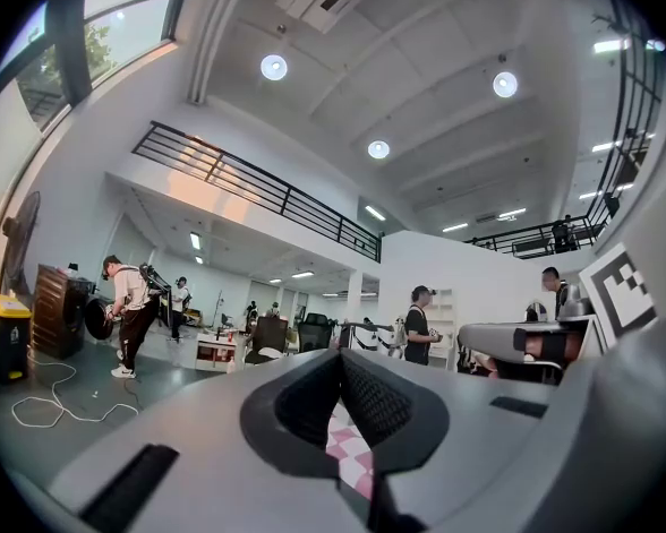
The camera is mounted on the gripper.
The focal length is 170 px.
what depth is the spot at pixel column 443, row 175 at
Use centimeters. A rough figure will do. 490 centimeters or so.
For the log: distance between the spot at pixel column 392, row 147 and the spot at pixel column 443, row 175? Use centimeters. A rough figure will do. It's about 209 centimeters.
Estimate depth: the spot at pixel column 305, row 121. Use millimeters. I'd say 3704 millimeters.
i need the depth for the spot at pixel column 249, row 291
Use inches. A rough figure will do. The depth is 257 inches.
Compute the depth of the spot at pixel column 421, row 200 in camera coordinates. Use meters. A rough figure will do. Somewhere near 6.17 meters.
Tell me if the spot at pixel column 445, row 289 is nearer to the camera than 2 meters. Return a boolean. False
